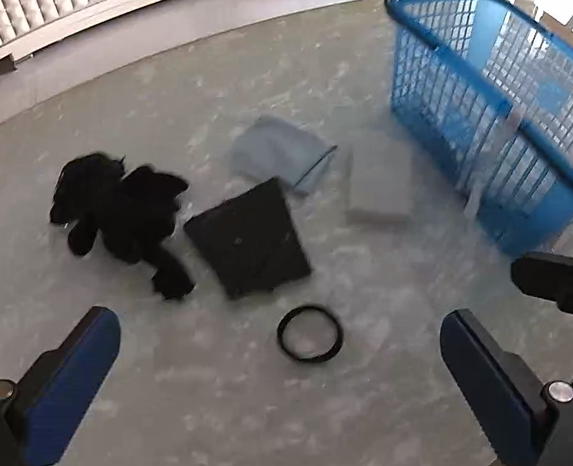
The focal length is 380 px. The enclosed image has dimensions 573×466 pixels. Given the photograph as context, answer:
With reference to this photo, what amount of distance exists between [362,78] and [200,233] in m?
0.277

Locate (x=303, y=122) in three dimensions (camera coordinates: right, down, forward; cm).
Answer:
(1.8, -11.6, 38.7)

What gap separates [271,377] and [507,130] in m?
0.238

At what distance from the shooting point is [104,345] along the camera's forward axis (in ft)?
0.304

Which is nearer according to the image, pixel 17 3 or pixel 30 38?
pixel 17 3

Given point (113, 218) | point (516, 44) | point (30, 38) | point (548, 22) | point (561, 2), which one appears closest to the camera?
point (113, 218)

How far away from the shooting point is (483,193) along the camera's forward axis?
29.2cm

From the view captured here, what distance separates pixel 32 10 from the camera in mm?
1011

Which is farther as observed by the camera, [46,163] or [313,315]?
[46,163]

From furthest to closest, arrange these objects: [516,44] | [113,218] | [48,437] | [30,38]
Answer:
[30,38], [516,44], [113,218], [48,437]

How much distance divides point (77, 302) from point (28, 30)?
140.1 centimetres

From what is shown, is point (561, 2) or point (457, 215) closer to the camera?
point (457, 215)

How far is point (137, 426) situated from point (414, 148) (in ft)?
1.164

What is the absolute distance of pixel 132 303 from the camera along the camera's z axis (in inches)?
11.22

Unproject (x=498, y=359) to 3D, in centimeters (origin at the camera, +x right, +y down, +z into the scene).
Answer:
(5.1, 3.2, 7.8)

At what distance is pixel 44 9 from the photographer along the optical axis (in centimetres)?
103.9

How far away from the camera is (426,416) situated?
0.792 feet

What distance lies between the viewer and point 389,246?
0.312 metres

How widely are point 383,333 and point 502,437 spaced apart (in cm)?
21.0

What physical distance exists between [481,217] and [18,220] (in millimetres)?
453

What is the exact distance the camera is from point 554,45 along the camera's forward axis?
0.278m

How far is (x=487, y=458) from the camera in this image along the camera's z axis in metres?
0.220

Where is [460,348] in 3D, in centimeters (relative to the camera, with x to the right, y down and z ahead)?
(4.8, 3.3, 9.4)
